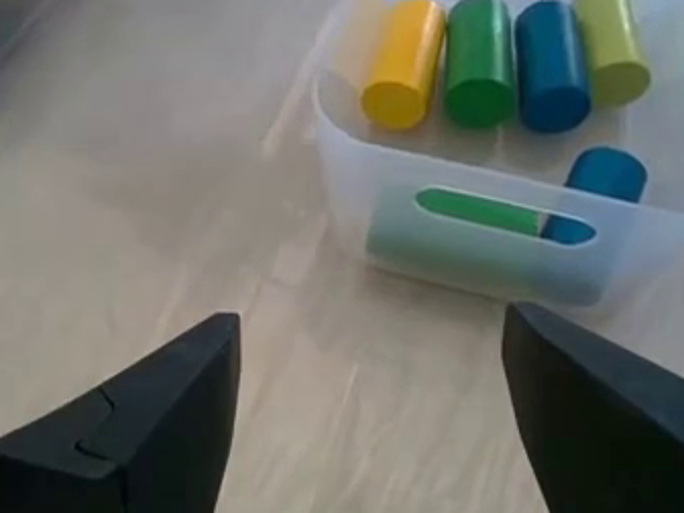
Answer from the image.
- Does the blue cylinder at <548, 35> stretch wider than 1 centimetre? Format: JSON
- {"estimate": true}
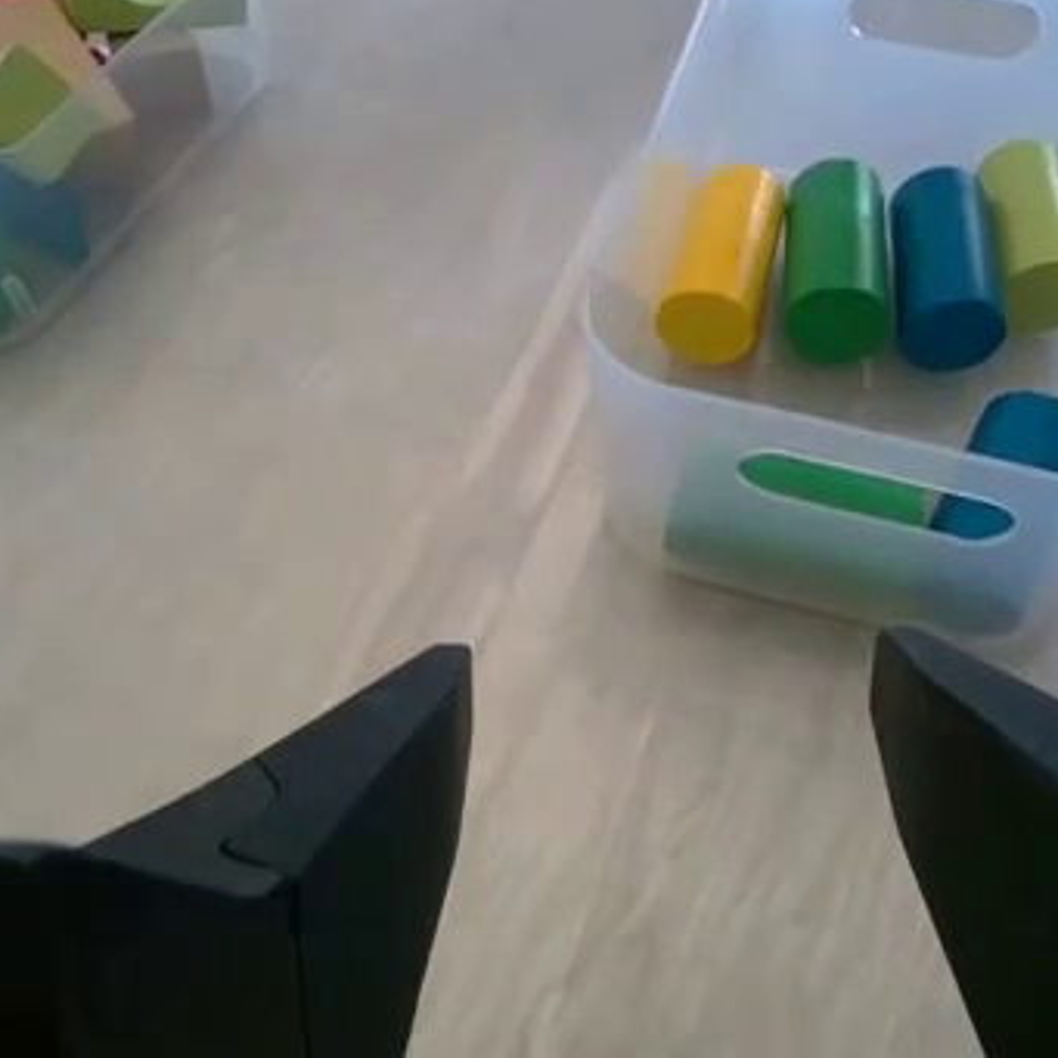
- Does the green cylinder at <836, 215> stretch wider than 7 centimetres? Format: JSON
- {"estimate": false}
